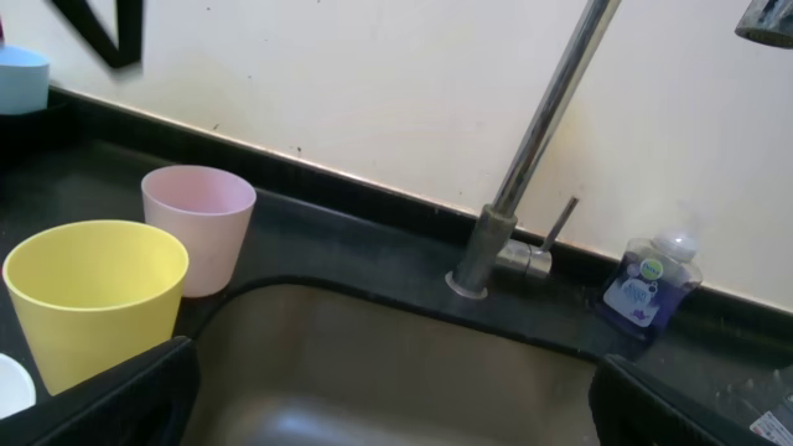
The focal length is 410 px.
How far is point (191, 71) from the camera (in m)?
0.44
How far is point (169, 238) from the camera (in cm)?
23.2
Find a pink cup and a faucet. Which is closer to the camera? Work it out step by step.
Pink cup: pixel (198, 229), depth: about 27.2 cm
Faucet: pixel (533, 161), depth: about 35.8 cm
Compare the depths: 27.2 < 35.8
Closer to the camera: pink cup
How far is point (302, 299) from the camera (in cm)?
36.2
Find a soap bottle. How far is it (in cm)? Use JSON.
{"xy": [651, 279], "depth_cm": 42.2}
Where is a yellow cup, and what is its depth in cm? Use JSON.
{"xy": [96, 297], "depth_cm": 23.4}
